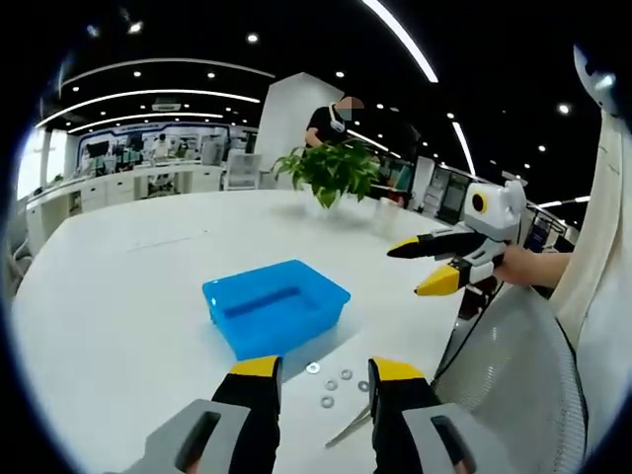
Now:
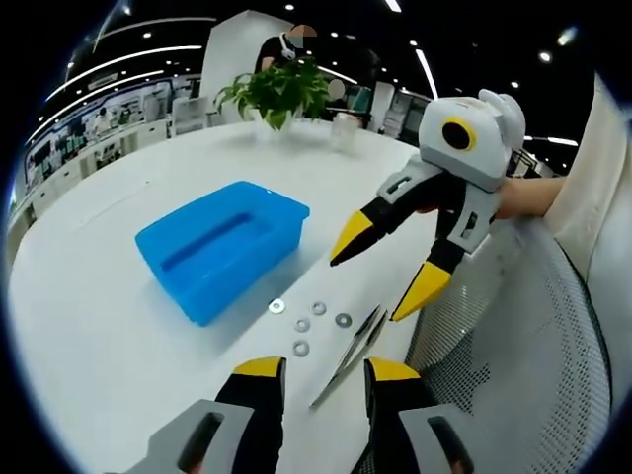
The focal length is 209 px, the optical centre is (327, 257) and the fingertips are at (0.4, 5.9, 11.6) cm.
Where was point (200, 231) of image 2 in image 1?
[257, 295]
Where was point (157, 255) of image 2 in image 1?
[220, 305]
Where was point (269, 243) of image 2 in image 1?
[313, 317]
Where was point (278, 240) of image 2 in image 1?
[321, 316]
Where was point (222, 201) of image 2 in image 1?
[278, 274]
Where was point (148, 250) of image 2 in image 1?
[213, 299]
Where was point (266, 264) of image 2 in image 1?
[309, 334]
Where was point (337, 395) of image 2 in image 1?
[349, 440]
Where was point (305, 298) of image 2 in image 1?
[337, 365]
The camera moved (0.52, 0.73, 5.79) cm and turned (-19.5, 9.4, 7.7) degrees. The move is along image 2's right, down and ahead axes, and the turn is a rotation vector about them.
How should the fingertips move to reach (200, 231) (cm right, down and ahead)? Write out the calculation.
In image 1: (257, 295)
Lens distortion: too large to triangulate
Depth: about 22.6 cm
Right of the camera: about -16.0 cm
Down from the camera: about -3.2 cm
From the fingertips = (right, down, depth) - fingertips = (-16.0, -3.2, 22.6) - (0.4, 5.9, 11.6) = (-16.4, -9.1, 11.0) cm
Would closing now pinch that exact spot? no
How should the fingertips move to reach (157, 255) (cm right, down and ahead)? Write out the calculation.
In image 1: (220, 305)
Lens distortion: too large to triangulate
Depth: about 17.6 cm
Right of the camera: about -19.1 cm
Down from the camera: about -0.2 cm
From the fingertips = (right, down, depth) - fingertips = (-19.1, -0.2, 17.6) - (0.4, 5.9, 11.6) = (-19.5, -6.1, 6.0) cm
Would closing now pinch that exact spot? no
